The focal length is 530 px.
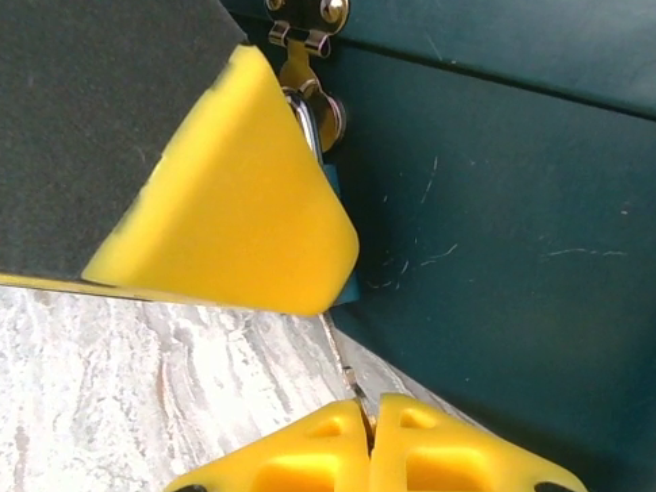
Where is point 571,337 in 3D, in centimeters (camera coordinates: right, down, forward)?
(4.0, 1.5, 8.5)

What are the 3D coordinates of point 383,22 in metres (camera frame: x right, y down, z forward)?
(0.009, -0.037, 0.086)

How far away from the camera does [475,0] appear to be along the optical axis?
7.5cm

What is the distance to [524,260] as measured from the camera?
3.38 inches

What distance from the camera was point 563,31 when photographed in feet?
0.227

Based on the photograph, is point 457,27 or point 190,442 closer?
point 457,27

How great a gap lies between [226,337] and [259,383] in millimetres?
26

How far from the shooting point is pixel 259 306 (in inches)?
3.01

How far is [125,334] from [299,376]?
0.272 ft

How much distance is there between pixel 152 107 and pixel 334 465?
2.00 inches

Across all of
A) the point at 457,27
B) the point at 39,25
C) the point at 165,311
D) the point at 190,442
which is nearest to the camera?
the point at 39,25

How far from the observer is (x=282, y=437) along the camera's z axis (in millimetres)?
78

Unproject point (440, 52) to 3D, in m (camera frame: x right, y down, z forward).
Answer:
(0.018, -0.031, 0.082)

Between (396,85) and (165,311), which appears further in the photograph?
(165,311)

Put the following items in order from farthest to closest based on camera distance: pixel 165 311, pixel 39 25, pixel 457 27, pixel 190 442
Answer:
pixel 165 311 → pixel 190 442 → pixel 457 27 → pixel 39 25

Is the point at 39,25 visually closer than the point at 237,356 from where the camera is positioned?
Yes

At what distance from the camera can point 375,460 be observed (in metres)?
0.071

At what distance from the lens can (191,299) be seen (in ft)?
0.229

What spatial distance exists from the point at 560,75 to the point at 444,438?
0.054 metres

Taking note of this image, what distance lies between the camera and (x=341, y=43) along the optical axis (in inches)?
3.70

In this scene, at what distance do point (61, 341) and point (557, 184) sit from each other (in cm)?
22.4

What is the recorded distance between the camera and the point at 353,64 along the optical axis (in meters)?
0.094

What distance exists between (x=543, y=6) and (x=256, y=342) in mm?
167
